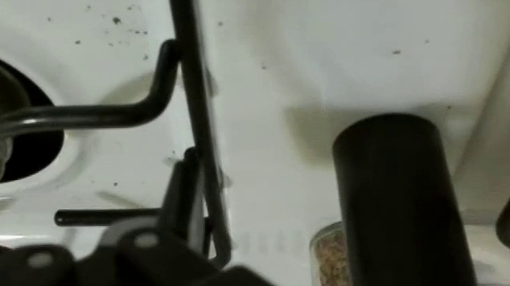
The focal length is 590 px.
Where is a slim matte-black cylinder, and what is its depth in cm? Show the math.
Pixel: (409, 261)
Opposite edges: (343, 223), (457, 207)
Size in the image = √((457 − 343)² + (223 − 207)²) = 115 px
True size ≈ 3.8 cm
Depth = focal length × true size ÷ size in the image = 590 × 3.8 ÷ 115 = 19.5 cm
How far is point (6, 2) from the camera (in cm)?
20.1
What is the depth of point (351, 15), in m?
0.179
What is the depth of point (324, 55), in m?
0.191
